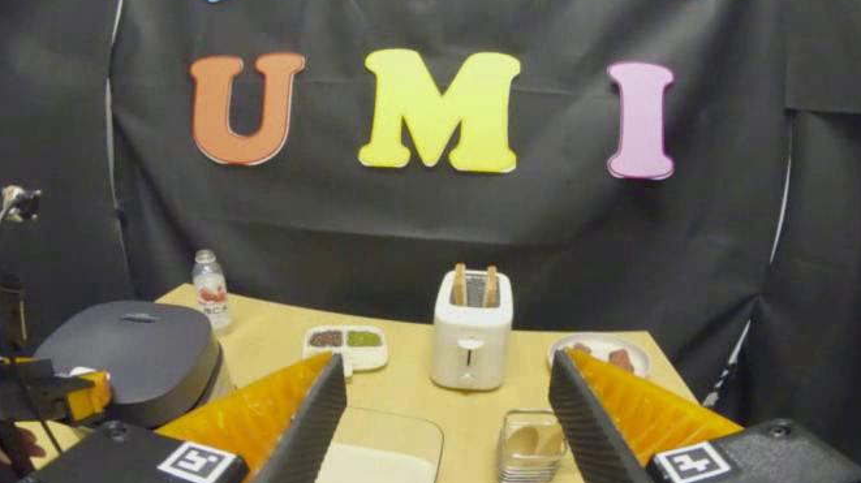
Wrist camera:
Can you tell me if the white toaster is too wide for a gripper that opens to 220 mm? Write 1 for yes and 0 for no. 0
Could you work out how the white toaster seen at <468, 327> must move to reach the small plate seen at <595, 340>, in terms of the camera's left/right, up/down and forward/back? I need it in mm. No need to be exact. 271 mm to the right, then 106 mm down, then 160 mm forward
